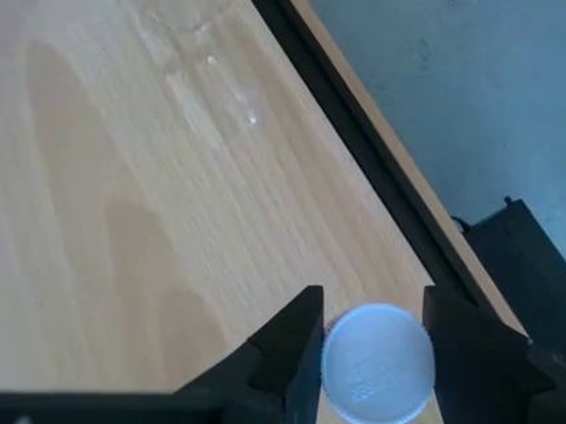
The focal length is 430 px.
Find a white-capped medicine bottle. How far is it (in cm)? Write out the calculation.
Position in the image: (378, 367)
Opposite edges: (321, 369), (434, 369)
Span in the image = 434 - 321 = 113 px
Actual span ≈ 2.4 cm
Distance from the camera = focal length × actual span / span in the image = 430 × 2.4 / 113 = 9.1 cm
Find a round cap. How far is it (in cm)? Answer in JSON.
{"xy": [333, 365], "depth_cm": 8.8}
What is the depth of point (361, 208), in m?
0.195
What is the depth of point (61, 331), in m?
0.172
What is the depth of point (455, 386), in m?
0.080
